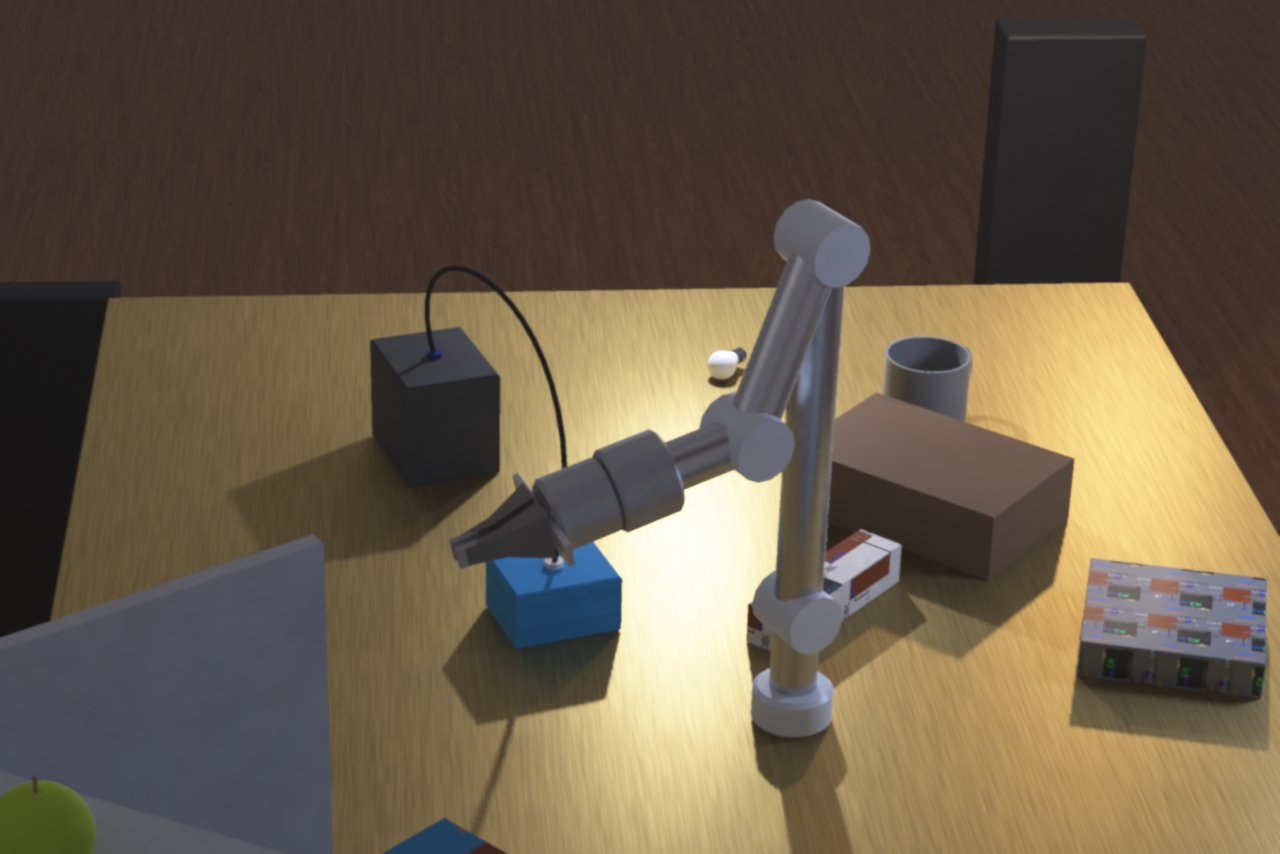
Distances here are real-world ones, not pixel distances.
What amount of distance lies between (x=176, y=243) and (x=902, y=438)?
2.908 m

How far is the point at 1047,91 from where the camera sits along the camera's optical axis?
432.8 centimetres

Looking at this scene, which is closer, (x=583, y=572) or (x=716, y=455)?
(x=716, y=455)

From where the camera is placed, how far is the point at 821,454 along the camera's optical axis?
7.685 ft

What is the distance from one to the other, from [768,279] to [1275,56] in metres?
1.800

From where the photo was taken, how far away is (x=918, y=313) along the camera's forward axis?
3.237 m

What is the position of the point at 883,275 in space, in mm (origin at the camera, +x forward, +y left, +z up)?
(5405, -460, 286)

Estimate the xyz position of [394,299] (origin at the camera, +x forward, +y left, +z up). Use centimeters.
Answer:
(323.6, 27.8, 14.4)

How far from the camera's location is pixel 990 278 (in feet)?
14.637

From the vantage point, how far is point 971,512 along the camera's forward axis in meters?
2.682

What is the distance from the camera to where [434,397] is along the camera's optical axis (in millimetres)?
2801

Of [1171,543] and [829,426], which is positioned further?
[1171,543]

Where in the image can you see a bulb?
(726, 362)

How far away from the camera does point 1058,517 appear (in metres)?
2.790

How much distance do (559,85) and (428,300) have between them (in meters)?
3.560

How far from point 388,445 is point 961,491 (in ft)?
1.916

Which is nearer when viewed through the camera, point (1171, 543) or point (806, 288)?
point (806, 288)

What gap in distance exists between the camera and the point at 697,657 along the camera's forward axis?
2.564 m
